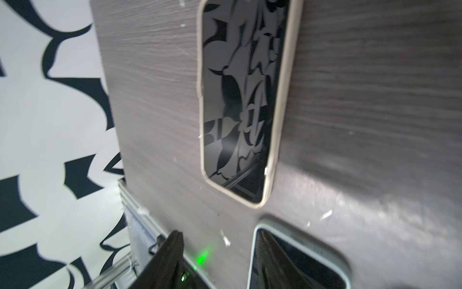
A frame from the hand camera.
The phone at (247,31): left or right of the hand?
Right
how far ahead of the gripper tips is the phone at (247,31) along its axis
76 mm
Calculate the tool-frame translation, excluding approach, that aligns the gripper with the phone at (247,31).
Right by 14 mm, up by 104 mm
